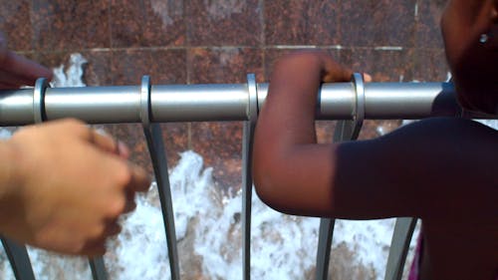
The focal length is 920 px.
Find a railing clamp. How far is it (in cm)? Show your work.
Location: (40, 100)
Edges: (38, 123), (41, 78)
Size in the image = √((41 − 38)² + (123 − 78)²) = 45 px
Real size ≈ 7.0 cm
Distance from the camera = focal length × real size / size in the image = 920 × 7.0 / 45 = 143.1 cm
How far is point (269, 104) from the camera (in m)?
1.427
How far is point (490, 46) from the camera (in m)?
1.264
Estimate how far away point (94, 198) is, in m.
1.107
